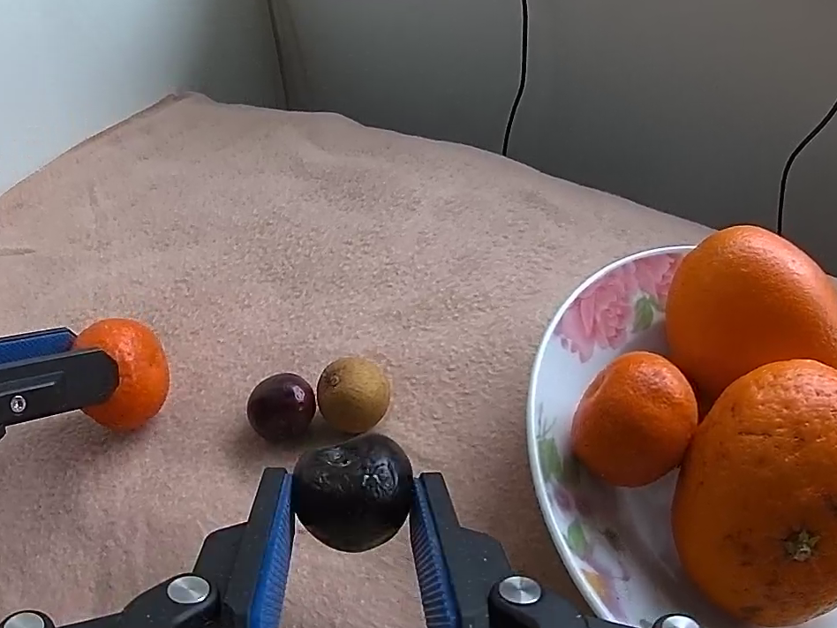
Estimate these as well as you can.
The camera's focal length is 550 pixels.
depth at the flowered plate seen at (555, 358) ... 16.4 cm
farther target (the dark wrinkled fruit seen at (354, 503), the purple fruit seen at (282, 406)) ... The purple fruit
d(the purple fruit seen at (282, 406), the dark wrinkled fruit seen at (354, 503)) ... 7.7 cm
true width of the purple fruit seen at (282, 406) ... 2.4 cm
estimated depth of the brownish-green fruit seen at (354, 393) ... 17.7 cm
